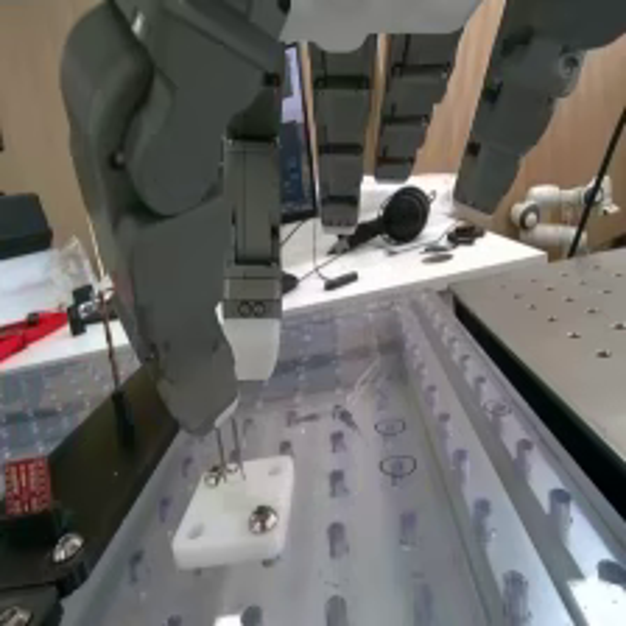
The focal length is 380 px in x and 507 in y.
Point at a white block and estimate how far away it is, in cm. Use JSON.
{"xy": [213, 529], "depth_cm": 13.3}
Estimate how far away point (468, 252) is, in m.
0.719
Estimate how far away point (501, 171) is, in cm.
13.7
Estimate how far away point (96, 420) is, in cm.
23.0
